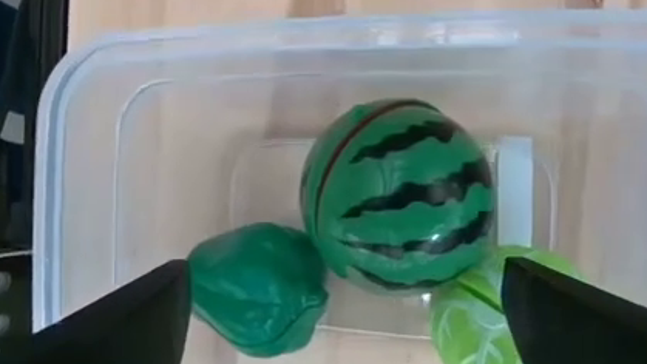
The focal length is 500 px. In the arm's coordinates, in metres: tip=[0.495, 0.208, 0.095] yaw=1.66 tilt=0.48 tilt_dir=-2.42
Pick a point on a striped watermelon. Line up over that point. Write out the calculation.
Striped watermelon: at (397, 216)
Spot straight below the gripper: (377, 262)
Error right in the picture ~ 0.005 m
Error up in the picture ~ 0.013 m
Picture right, in the arm's axes = (cos(yaw), sin(yaw)) = (cos(1.66), sin(1.66)) = (-0.089, 0.996)
Picture up, in the arm's axes = (-sin(yaw), cos(yaw)) = (-0.996, -0.089)
Move = error right * picture right + error up * picture up = 0.005 * (-0.089, 0.996) + 0.013 * (-0.996, -0.089) = (-0.013, 0.004) m
Goal = tip + move = (0.495, 0.208) + (-0.013, 0.004) = (0.482, 0.212) m
Distance to move = sqrt((-0.013)**2 + 0.004**2) = 0.014 m
Lined up before the move (within 0.02 m)? 0.014 < 0.02, so yes
